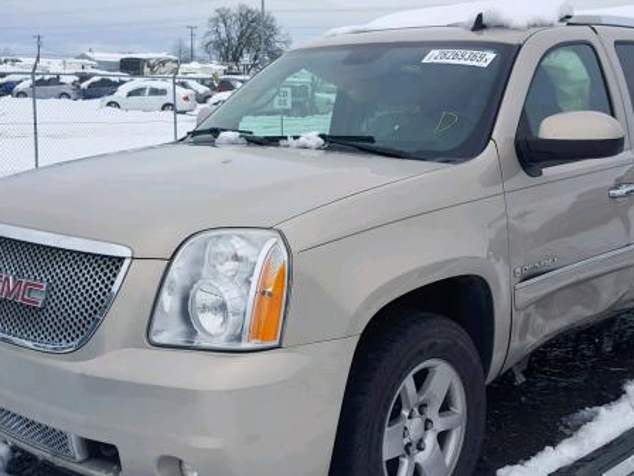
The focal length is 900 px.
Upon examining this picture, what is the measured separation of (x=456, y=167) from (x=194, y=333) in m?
1.21

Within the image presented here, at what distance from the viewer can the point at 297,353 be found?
2639 mm

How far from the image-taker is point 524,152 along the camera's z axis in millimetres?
3547

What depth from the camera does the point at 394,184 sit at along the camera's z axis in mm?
3062

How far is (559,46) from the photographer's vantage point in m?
4.03

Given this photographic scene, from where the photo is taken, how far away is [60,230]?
2.85 meters

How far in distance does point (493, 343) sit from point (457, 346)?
363mm

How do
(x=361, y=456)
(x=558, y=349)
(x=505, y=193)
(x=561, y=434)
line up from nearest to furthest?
1. (x=361, y=456)
2. (x=505, y=193)
3. (x=561, y=434)
4. (x=558, y=349)

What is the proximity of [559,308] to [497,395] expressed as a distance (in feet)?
3.30

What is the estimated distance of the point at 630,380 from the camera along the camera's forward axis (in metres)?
4.80

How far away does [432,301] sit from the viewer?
338cm

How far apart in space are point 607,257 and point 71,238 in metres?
2.37

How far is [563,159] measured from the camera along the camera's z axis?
11.4 ft

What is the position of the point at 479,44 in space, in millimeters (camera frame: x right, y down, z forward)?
(707, -844, 3919)

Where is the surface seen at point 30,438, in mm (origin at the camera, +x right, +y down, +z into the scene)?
(-924, 646, 2955)

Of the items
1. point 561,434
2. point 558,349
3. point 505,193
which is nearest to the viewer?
point 505,193

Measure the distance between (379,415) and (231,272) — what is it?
2.20 ft

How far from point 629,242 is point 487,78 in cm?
109

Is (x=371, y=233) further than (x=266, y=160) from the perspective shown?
No

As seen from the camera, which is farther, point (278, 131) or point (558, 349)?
point (558, 349)

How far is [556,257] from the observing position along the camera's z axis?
3671mm

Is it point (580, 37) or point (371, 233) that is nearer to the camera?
point (371, 233)

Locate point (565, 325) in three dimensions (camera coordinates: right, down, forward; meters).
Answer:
(1.07, 0.37, 3.86)
